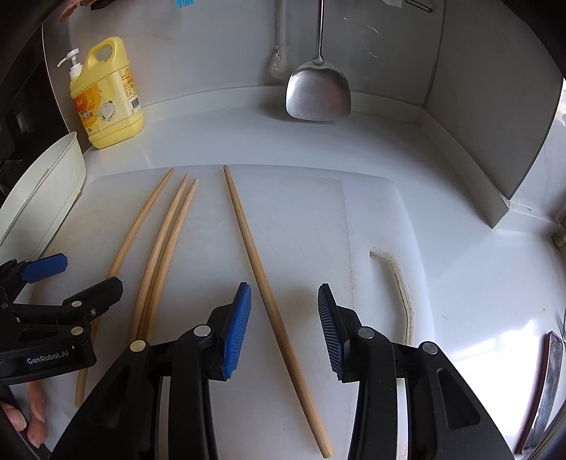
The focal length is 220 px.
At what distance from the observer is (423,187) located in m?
0.21

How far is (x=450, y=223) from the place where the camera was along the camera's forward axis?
181 mm

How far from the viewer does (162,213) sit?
0.552 feet

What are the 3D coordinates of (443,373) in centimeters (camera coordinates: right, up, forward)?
(5.5, -4.6, 5.0)

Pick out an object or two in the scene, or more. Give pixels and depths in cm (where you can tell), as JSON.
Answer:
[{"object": "white cutting board", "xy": [318, 219], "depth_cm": 16.4}, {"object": "white bin", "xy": [46, 190]}, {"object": "yellow dish soap bottle", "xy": [106, 95]}, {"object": "steel spatula", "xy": [318, 95], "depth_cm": 25.5}]

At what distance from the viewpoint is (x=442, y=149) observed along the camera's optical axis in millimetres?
270

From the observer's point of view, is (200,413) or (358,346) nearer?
(200,413)

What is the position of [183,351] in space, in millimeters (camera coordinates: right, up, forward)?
(-36, -39, 65)

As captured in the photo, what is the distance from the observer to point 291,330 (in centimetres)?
11.8

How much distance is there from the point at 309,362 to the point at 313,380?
11 mm

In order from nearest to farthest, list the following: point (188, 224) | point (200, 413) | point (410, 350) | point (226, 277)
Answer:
point (200, 413), point (410, 350), point (226, 277), point (188, 224)

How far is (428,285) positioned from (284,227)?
0.404 ft

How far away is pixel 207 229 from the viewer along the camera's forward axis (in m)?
0.16

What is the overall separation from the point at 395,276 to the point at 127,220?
0.23m

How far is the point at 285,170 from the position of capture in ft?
0.65

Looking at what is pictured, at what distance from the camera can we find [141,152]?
0.858 feet

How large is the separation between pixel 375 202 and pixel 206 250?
0.14 meters

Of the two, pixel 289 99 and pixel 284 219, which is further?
pixel 289 99
